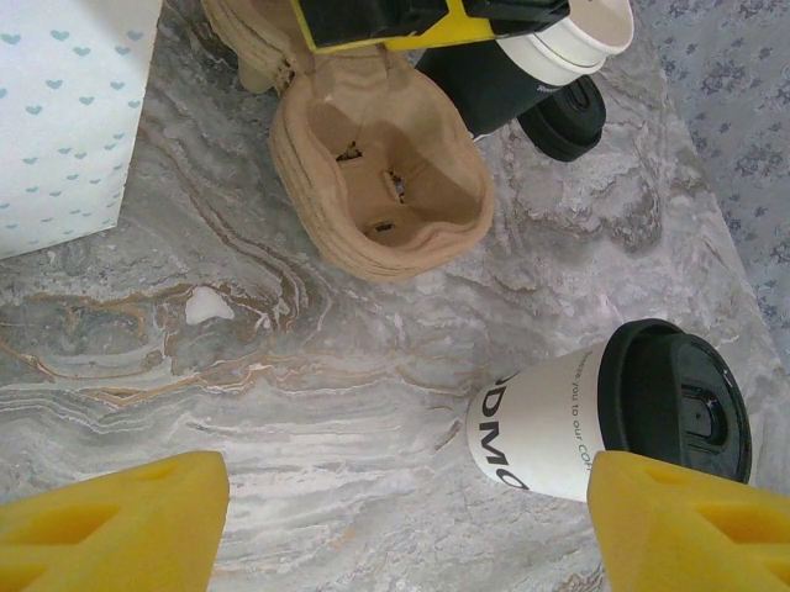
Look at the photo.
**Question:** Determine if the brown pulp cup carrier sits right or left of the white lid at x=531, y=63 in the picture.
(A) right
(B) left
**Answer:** B

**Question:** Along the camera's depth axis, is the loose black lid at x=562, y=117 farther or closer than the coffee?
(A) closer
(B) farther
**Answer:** B

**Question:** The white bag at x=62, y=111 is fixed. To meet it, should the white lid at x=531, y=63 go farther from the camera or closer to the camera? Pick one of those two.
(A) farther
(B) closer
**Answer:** B

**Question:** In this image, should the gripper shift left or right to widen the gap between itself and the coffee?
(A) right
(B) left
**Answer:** B

